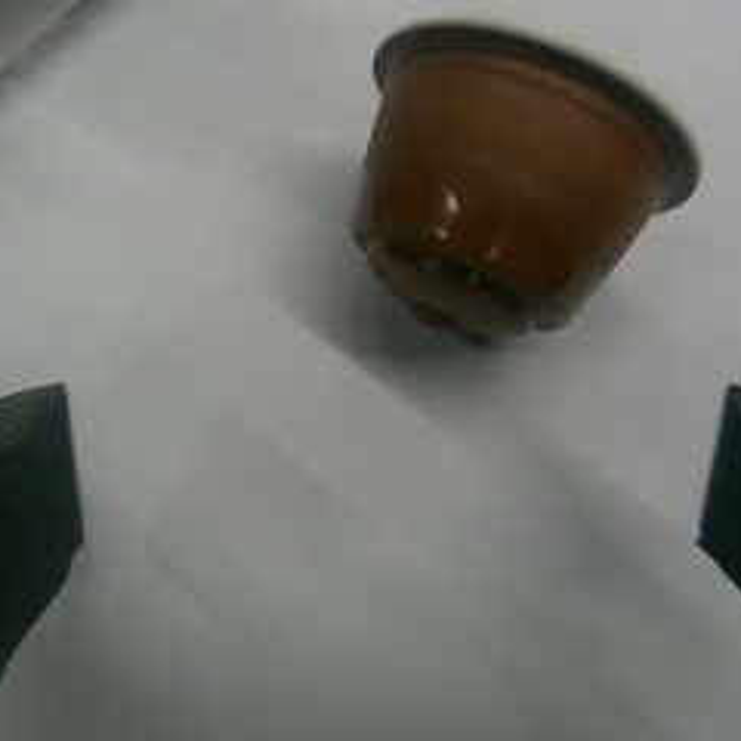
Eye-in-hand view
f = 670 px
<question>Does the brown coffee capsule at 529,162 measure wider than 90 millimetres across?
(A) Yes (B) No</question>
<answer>B</answer>
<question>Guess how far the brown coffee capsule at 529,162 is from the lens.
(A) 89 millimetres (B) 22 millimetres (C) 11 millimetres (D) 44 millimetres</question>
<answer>A</answer>
